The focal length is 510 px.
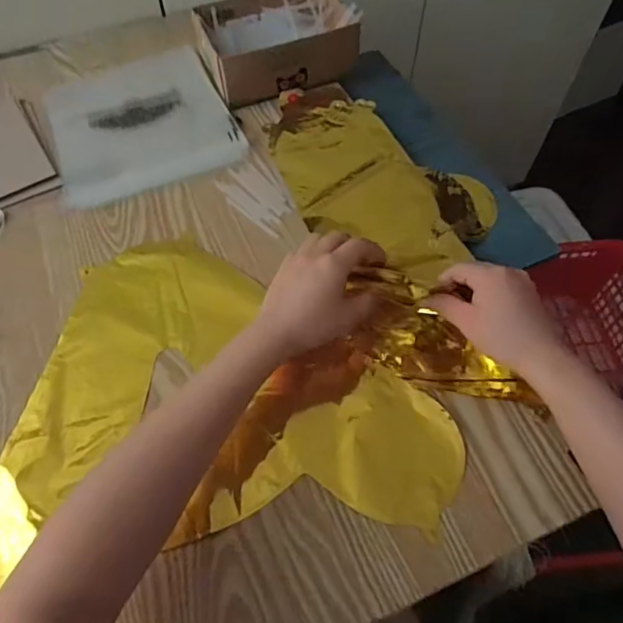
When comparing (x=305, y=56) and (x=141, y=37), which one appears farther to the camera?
(x=141, y=37)

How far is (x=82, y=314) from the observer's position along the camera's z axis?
0.478 meters

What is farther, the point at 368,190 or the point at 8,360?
the point at 368,190

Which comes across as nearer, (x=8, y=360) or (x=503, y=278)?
(x=503, y=278)

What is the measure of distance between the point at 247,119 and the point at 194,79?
0.093m

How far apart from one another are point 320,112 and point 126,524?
1.654ft

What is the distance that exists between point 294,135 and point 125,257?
0.810ft

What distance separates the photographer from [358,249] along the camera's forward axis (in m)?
0.405

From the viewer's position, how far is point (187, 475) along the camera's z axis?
1.072 ft

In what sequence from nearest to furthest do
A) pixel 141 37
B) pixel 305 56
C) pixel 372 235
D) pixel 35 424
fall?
1. pixel 35 424
2. pixel 372 235
3. pixel 305 56
4. pixel 141 37

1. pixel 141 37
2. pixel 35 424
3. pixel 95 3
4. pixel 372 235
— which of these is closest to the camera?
pixel 35 424

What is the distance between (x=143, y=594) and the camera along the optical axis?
363 millimetres

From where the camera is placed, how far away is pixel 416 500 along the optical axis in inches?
15.50

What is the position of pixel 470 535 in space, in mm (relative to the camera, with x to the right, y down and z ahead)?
(115, 162, 387)

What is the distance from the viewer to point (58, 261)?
1.661 feet

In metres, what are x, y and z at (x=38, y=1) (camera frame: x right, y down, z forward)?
(-0.461, -0.525, 0.823)

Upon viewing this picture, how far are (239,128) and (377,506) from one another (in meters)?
0.441

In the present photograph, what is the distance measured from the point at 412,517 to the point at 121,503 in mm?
209

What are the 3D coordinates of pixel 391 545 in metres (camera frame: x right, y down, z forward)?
(0.057, 0.167, 0.382)

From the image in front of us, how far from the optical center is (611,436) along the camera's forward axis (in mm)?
349

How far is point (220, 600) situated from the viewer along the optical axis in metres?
0.368

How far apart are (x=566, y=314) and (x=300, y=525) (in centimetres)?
72.7

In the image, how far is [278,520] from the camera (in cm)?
39.1
